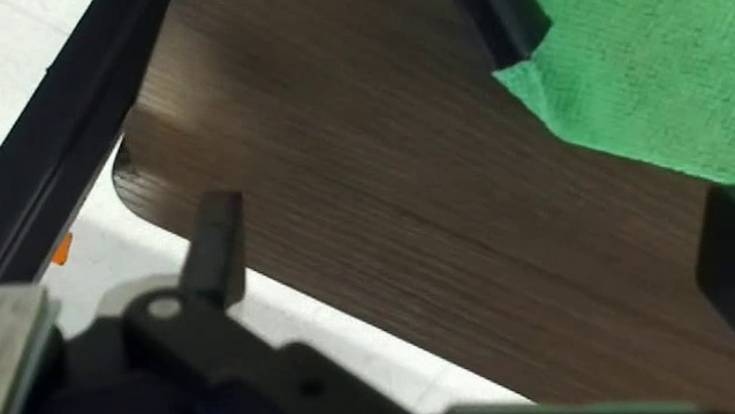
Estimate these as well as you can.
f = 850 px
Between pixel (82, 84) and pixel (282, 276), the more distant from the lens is pixel (282, 276).
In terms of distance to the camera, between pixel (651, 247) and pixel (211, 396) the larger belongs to pixel (651, 247).
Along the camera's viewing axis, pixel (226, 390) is 95 millimeters out.
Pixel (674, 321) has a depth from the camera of 280 millimeters.
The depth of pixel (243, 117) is 264 millimeters.
